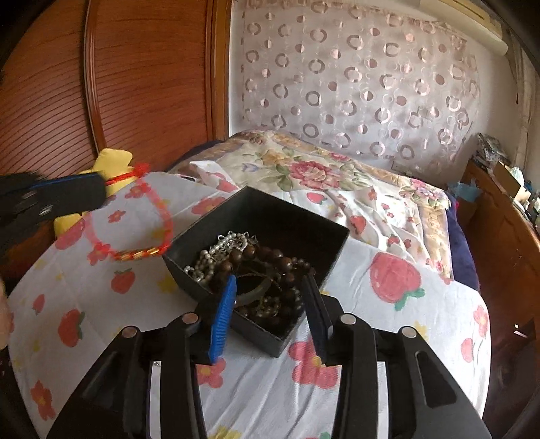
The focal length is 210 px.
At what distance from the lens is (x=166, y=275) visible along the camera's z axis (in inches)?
8.16

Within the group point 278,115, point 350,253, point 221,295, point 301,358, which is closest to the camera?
point 221,295

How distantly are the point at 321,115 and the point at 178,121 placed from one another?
1.30 meters

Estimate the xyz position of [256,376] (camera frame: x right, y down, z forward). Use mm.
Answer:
(-10, 122, 139)

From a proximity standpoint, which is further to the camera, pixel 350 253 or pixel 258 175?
pixel 258 175

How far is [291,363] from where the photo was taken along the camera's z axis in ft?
0.49

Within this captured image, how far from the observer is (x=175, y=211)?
29.0cm

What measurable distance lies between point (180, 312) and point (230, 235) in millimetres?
99

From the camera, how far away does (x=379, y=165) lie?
170.8cm

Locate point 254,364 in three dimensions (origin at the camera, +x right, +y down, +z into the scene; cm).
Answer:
(-1.2, 11.4, 14.7)

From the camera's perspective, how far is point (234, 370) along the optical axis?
0.465 feet

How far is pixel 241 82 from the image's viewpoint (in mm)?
1732

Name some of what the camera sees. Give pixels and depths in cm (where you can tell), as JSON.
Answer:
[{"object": "red string bracelet", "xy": [141, 222]}, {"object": "black box", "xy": [270, 216], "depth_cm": 23.2}]

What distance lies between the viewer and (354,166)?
107.0 centimetres

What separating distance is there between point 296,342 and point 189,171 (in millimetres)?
777

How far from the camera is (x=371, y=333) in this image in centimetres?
6.4

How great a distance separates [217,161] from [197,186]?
0.64 m
